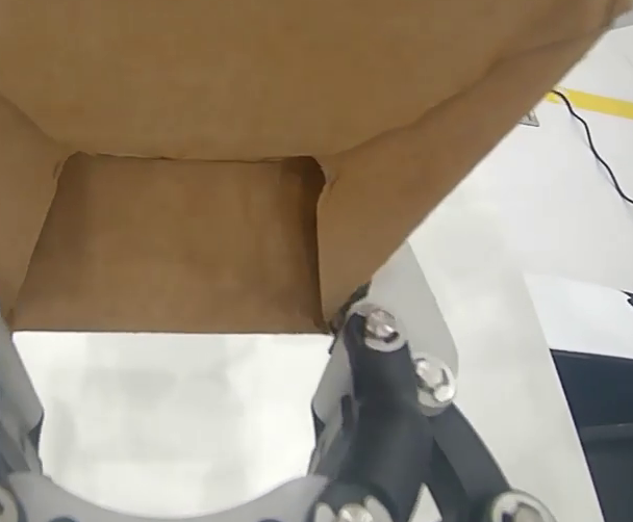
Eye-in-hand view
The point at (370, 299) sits 0.110 m from the camera.
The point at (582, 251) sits 1.472 m from the camera.
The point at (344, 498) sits 0.069 m from the camera.
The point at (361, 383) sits 0.090 m from the camera.
